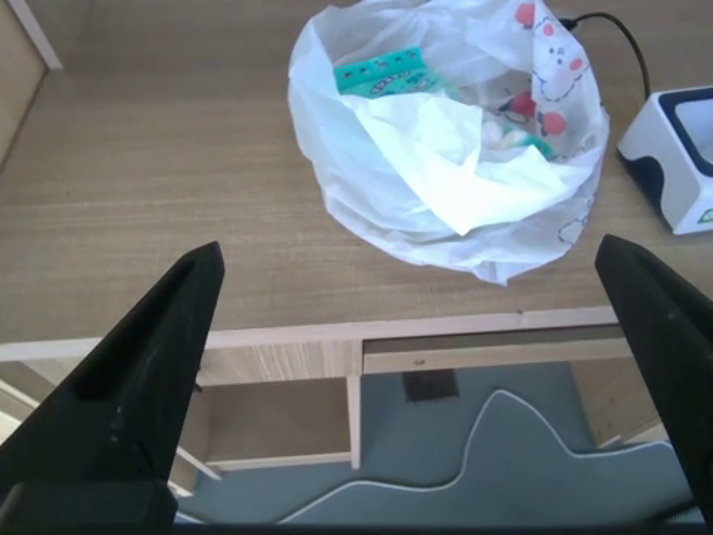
Question: Could you estimate how far the surface at (447, 177) is from the camera?
[A] 65.5 cm
[B] 32.9 cm
Answer: [B] 32.9 cm

Question: So which is further, the shopping bag at (483, 223) or the surface at (77, 113)?
[A] the shopping bag at (483, 223)
[B] the surface at (77, 113)
Answer: [B] the surface at (77, 113)

Question: From where this photo was taken, how far away is the surface at (560, 491)?
[A] 96.0 cm
[B] 39.0 cm
[C] 24.8 cm
[D] 61.2 cm
Answer: [A] 96.0 cm

Question: Looking at this photo, would you say the surface at (593, 321) is nearer to the camera than the surface at (86, 413)?
[A] Yes
[B] No
Answer: [B] No

Question: depth from camera for the surface at (707, 256)
[A] 40.4 cm
[B] 70.3 cm
[C] 122.4 cm
Answer: [A] 40.4 cm

Question: Checking: how far is the surface at (291, 315) from my camera right now?
[A] 8.6 cm
[B] 17.7 cm
[C] 36.4 cm
Answer: [C] 36.4 cm

